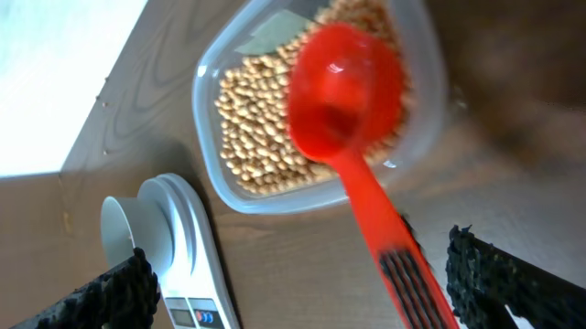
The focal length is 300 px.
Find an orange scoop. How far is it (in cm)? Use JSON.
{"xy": [346, 74], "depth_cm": 14.3}
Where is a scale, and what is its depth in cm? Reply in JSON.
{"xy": [184, 254], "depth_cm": 33.4}
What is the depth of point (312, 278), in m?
0.255
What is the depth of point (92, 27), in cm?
42.5
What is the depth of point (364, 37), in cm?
13.2
